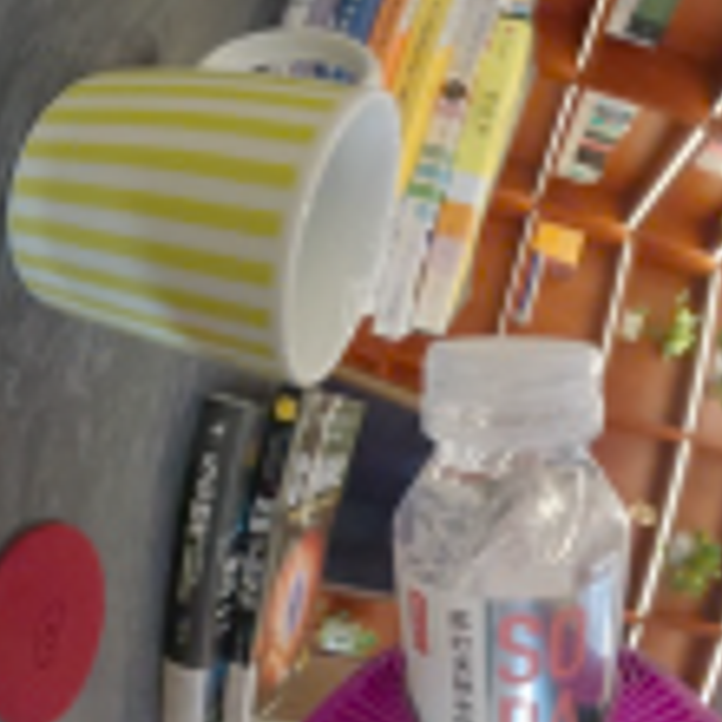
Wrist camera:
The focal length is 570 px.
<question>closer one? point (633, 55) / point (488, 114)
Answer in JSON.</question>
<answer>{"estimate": "point (488, 114)"}</answer>
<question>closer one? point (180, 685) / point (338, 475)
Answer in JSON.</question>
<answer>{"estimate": "point (180, 685)"}</answer>
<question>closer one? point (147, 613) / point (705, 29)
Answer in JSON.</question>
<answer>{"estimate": "point (147, 613)"}</answer>
